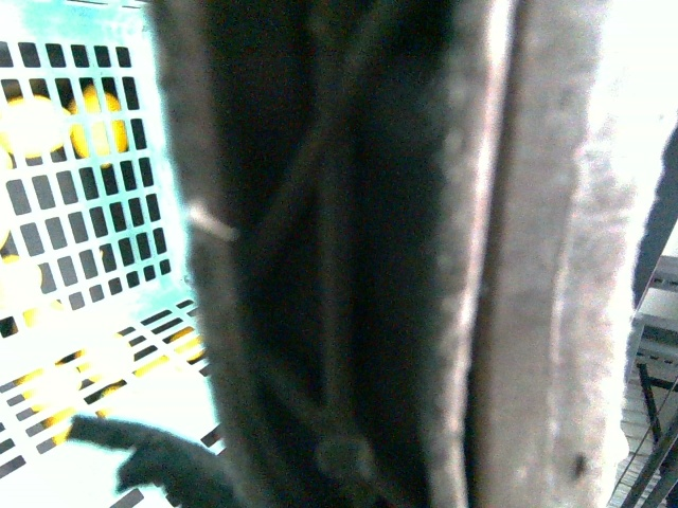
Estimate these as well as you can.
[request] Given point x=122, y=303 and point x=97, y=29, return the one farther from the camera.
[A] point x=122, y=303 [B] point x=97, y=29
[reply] [A]
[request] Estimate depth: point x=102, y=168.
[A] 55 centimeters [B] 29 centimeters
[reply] [B]
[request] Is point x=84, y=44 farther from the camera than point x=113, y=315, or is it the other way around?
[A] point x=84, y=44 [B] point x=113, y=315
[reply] [B]
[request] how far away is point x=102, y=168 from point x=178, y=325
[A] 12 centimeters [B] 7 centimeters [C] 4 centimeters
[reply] [A]
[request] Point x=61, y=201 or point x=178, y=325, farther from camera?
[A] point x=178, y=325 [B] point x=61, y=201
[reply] [A]
